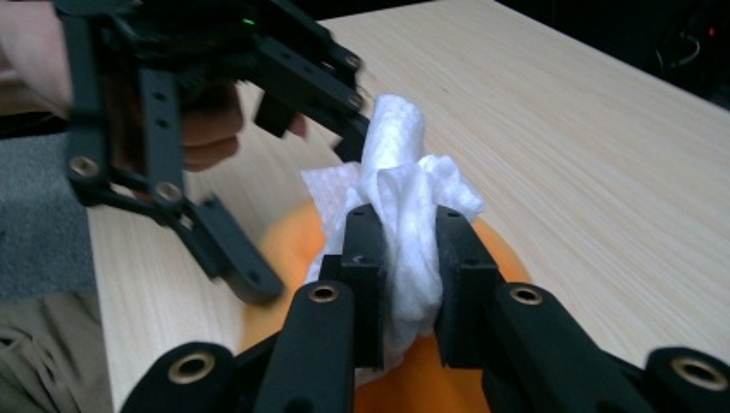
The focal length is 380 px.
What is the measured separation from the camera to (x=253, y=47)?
0.490 feet

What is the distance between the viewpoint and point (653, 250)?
26.5 cm

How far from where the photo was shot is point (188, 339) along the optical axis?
0.671 ft

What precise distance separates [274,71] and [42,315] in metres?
0.32

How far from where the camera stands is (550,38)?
1.685ft

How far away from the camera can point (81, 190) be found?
0.11 meters

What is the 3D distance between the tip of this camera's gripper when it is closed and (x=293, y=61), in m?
0.09

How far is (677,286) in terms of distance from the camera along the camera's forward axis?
24.6cm

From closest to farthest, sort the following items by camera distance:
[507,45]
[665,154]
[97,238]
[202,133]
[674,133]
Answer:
[202,133], [97,238], [665,154], [674,133], [507,45]

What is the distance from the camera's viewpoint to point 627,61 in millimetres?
1447

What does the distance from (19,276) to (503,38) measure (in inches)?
49.49

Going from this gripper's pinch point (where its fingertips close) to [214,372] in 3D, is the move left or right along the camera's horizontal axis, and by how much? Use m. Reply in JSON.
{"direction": "left", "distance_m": 0.031}

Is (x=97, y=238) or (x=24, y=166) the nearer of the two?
(x=97, y=238)

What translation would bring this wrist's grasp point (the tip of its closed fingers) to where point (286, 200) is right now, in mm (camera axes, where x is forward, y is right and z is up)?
(169, -67, 11)

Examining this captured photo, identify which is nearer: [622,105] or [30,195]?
[622,105]

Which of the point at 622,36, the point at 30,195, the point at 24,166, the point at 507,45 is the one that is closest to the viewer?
the point at 507,45

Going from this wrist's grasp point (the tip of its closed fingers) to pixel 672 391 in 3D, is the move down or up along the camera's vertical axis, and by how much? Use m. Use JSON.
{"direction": "down", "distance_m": 0.018}

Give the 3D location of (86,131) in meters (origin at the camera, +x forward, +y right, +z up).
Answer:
(0.111, -0.083, 0.022)

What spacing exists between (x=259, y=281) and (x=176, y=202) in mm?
35

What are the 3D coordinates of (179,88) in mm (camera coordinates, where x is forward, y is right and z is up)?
(140, -70, 44)

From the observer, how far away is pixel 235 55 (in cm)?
15.0

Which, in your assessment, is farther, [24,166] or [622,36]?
[622,36]

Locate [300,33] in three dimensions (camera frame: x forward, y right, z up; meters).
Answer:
(0.167, -0.029, 0.077)

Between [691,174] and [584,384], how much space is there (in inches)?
15.18

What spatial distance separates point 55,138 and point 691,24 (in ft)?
7.92

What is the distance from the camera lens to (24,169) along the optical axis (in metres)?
1.24

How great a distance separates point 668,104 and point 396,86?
300 mm
